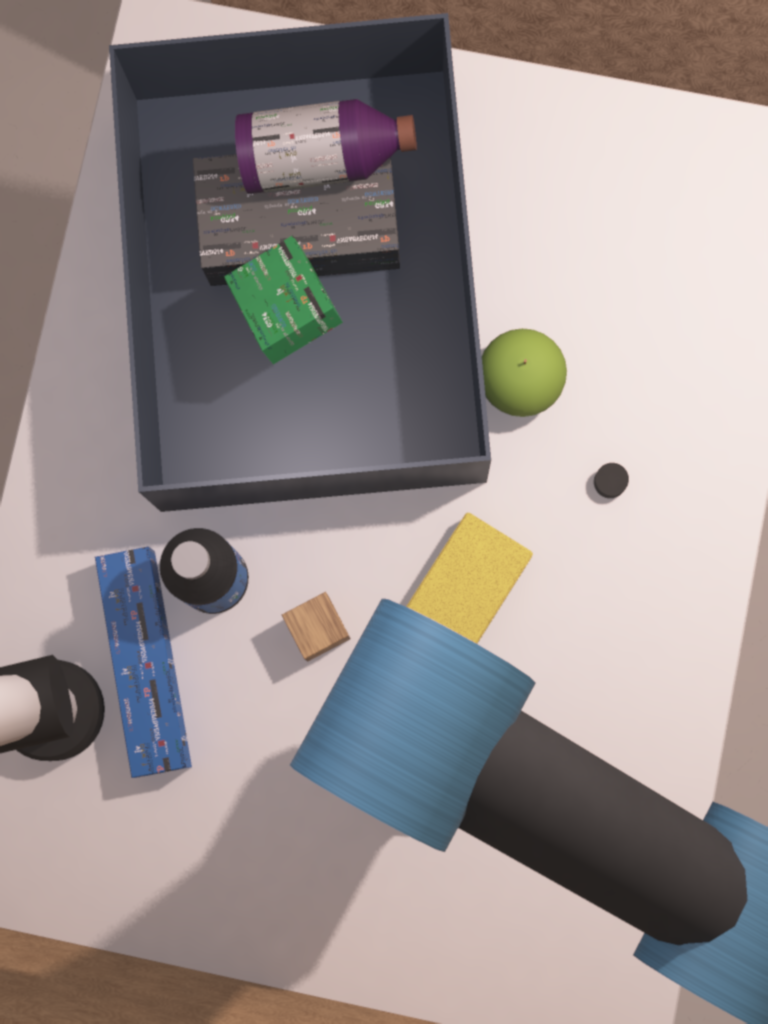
- In this picture, how far from the camera is the cap @ [611, 480]?
- 1.51 meters
- So how far away from us is the box @ [143, 662] in this picture?
- 1.48 meters
- What depth does the camera see the surface at [465, 169] at?
- 1.58 meters
- Which lies at the greater depth: the surface at [431, 635] or the surface at [377, 920]?
- the surface at [377, 920]
- Let me know the depth of the surface at [231, 455].
- 1.54 meters
